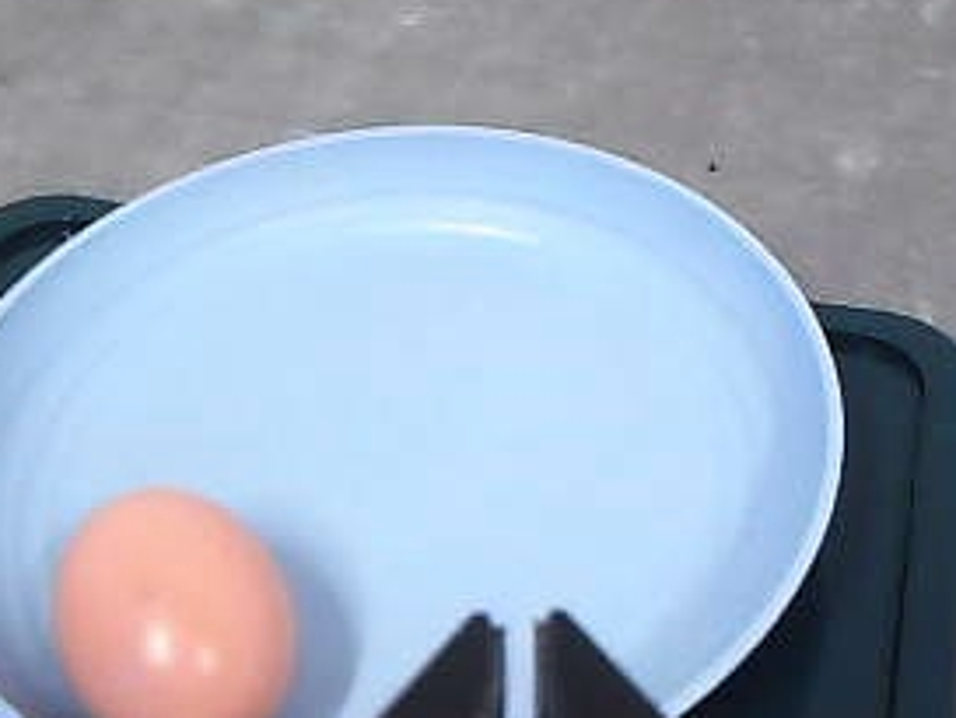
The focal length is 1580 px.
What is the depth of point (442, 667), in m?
0.112
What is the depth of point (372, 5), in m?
0.525
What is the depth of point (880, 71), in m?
0.483
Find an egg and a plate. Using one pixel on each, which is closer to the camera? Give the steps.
Egg: at (176, 618), depth ~ 28.9 cm
Plate: at (495, 373), depth ~ 37.9 cm
Comparison: 28.9 < 37.9
Answer: egg
